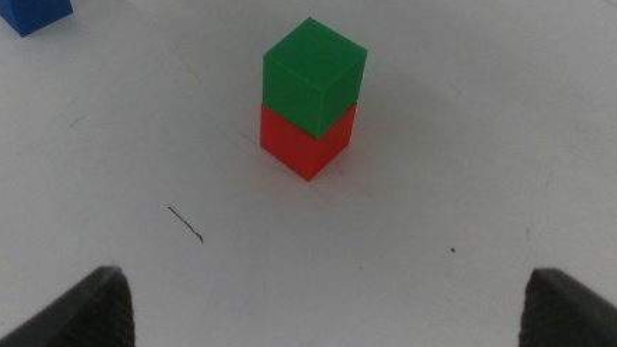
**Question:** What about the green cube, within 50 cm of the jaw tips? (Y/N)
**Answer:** Y.

